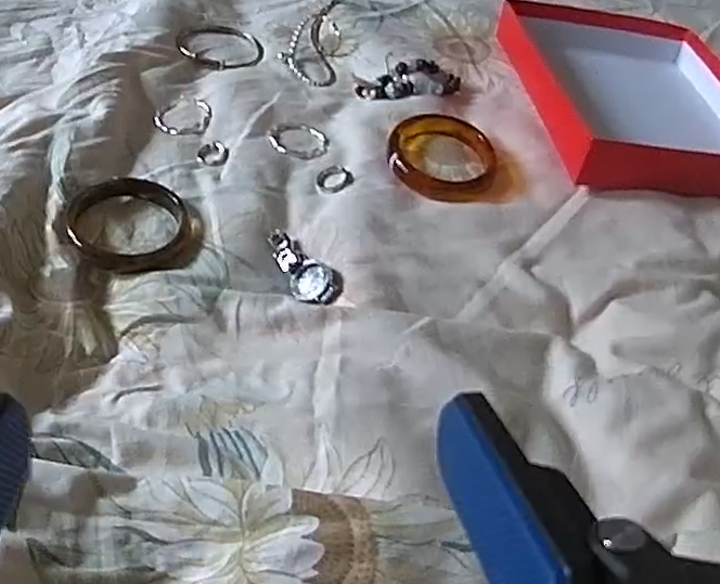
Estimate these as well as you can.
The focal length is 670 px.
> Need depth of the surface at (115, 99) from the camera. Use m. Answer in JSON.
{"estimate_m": 0.433}
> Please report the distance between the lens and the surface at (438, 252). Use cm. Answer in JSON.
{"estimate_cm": 38.3}
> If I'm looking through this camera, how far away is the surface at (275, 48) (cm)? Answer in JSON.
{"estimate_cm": 53.1}
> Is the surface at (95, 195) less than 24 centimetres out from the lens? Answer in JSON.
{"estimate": false}
